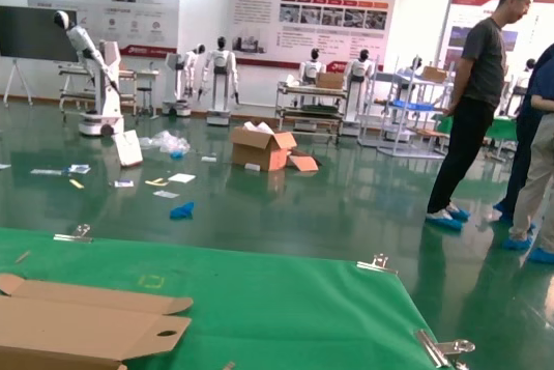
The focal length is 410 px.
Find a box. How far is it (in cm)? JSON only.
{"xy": [260, 148], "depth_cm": 429.8}
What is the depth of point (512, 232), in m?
2.800
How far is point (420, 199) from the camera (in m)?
3.865
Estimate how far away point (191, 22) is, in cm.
613.4
